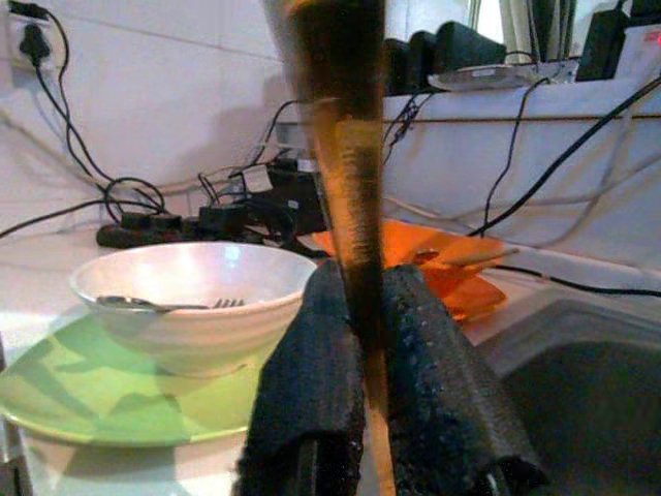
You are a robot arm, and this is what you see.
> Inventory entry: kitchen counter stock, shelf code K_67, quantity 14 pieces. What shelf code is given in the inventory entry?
The shelf code is K_67.
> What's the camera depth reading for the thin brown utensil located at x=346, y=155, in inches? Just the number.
2.5
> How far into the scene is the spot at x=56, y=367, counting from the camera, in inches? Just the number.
10.7
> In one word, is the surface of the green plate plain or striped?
Plain
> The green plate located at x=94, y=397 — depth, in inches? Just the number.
9.6
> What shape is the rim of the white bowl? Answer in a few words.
Round, like a circle
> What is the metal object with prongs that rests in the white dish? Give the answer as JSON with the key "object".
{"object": "fork"}
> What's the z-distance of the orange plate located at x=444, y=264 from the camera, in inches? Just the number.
13.8
